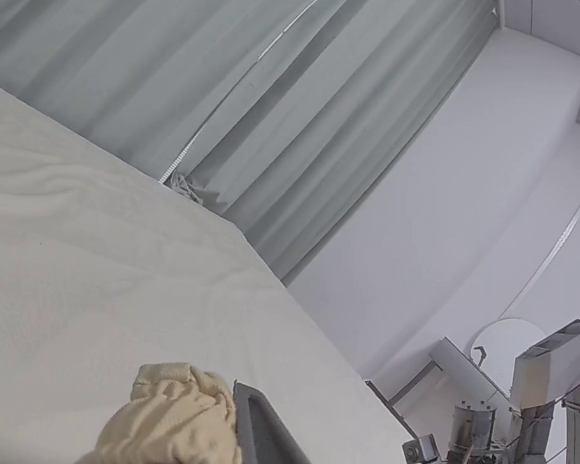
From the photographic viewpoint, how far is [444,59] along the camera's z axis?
6.545 feet

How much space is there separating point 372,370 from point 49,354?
2.373 meters

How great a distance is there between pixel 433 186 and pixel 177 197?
1.759 metres

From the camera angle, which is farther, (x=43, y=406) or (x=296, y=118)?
(x=296, y=118)

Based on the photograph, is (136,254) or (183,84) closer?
(136,254)

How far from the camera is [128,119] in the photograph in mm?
1064

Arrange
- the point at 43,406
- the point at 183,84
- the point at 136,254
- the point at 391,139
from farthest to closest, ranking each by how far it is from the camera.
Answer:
the point at 391,139
the point at 183,84
the point at 136,254
the point at 43,406

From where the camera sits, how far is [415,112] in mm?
2124

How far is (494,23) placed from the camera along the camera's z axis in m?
2.204

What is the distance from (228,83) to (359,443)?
4.132ft

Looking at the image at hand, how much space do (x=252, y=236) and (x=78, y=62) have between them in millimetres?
1298

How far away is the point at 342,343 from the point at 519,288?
142.3 cm

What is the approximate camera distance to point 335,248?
92.52 inches

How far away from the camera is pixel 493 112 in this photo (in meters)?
2.213

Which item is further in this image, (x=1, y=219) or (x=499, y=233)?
(x=499, y=233)

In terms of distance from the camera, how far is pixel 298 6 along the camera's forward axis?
118.9cm

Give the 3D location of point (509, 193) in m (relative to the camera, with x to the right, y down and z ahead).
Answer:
(1.554, -0.248, 2.161)

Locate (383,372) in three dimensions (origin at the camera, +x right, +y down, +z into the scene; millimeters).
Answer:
(733, 1053, 2419)

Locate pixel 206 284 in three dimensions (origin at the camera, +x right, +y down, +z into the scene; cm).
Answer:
(-20.2, 13.0, 79.1)

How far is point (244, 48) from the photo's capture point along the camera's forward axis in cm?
116.7

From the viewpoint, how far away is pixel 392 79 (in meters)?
1.802

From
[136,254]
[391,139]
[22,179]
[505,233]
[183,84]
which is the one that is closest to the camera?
[22,179]

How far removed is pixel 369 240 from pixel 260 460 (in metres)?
2.319
